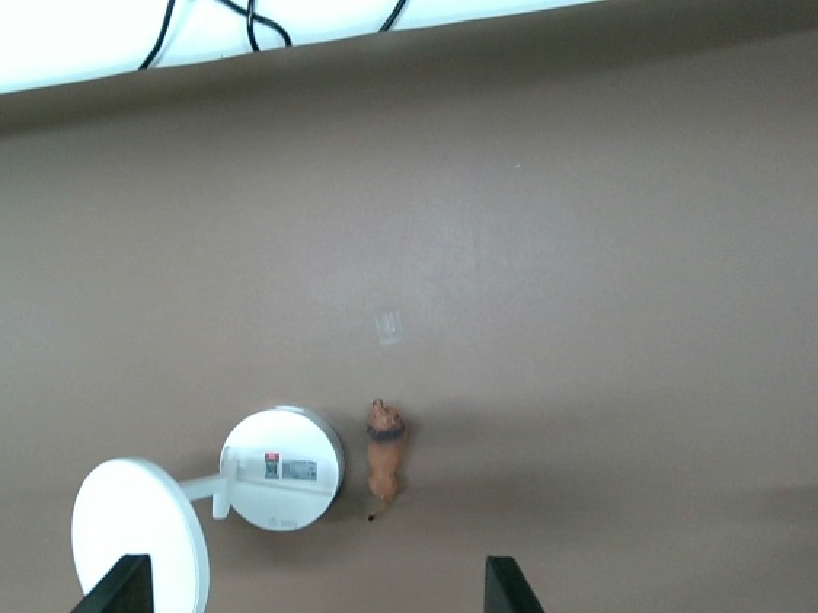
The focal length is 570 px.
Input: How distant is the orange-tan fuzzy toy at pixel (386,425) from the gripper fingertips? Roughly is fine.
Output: That's about 32 centimeters.
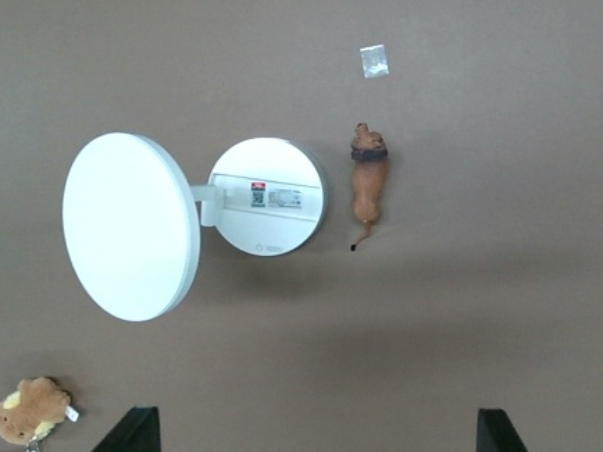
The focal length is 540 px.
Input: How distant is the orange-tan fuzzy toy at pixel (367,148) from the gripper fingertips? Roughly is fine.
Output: That's about 34 centimeters.
